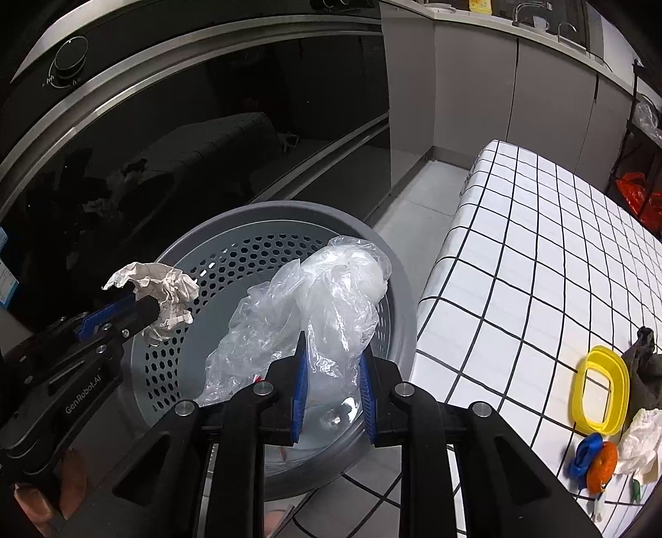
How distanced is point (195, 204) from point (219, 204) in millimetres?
43

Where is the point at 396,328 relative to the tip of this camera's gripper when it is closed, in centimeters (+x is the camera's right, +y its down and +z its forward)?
(3.8, -0.8, 2.2)

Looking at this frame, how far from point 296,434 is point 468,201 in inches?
11.51

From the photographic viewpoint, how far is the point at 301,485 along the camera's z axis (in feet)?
0.339

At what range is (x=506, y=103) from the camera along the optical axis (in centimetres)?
66.4

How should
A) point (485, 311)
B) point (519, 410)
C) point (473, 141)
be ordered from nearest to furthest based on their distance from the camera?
point (519, 410) → point (485, 311) → point (473, 141)

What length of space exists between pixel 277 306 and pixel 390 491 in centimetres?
12.9

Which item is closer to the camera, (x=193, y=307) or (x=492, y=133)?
(x=193, y=307)

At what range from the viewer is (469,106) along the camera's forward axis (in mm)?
790

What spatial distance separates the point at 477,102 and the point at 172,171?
1.151 m

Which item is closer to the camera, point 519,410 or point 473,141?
point 519,410

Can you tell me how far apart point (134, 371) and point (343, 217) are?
24.4 cm

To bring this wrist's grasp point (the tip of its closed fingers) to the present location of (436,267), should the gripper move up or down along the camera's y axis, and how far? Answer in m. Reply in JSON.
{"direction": "up", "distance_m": 0.050}

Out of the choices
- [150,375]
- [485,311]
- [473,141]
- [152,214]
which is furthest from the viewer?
[473,141]

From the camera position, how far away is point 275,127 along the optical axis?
1.161ft

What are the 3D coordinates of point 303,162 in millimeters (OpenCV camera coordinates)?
(-56, -229, 446)

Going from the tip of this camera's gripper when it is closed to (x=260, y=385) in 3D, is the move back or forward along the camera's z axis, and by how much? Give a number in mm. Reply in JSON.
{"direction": "back", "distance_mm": 51}

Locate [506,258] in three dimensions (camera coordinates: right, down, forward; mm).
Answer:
(165, -23, 199)

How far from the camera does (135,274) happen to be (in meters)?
0.131

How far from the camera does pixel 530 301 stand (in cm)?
16.9

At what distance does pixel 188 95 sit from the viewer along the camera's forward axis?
216mm

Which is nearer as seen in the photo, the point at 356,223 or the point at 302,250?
the point at 356,223

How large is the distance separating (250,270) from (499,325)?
0.909 ft

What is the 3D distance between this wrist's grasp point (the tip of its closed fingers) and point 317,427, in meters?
0.050

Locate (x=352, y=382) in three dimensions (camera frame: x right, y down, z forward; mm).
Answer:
(9, 47, 114)

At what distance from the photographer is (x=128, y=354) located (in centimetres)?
17.4

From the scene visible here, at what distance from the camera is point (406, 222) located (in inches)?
34.52
